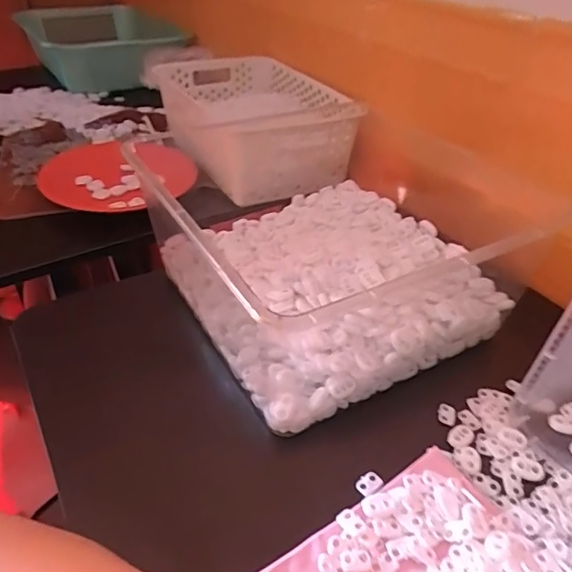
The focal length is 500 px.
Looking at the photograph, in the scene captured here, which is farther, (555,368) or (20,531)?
(555,368)

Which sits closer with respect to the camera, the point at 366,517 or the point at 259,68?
the point at 366,517

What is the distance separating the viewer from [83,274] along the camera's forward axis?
0.622m

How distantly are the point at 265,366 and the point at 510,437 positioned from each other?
0.197 metres

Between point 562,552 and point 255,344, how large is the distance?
0.254m

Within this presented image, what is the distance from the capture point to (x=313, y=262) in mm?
460

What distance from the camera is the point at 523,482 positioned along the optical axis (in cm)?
36.1

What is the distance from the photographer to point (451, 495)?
0.339 m

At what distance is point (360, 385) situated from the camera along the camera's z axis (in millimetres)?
388

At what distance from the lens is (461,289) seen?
47.1 centimetres

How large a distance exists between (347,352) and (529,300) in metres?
0.183

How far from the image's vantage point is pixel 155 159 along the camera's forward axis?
2.385 ft

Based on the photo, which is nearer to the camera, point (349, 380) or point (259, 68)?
point (349, 380)

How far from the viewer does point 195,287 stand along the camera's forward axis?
478 millimetres

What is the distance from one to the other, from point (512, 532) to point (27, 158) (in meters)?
0.724

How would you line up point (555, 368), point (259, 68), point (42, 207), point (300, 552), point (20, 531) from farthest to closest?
1. point (259, 68)
2. point (42, 207)
3. point (555, 368)
4. point (300, 552)
5. point (20, 531)

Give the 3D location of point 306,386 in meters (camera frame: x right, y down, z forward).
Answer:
(0.016, 0.079, 0.393)

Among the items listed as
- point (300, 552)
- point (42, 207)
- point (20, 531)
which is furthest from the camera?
point (42, 207)

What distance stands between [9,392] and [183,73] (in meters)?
0.577

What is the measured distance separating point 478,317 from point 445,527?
183 mm

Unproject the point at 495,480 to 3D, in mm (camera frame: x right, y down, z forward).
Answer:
(152, 141, 362)

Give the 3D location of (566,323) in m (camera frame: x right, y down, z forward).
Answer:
(0.199, 0.026, 0.354)

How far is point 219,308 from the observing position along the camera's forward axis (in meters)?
0.456
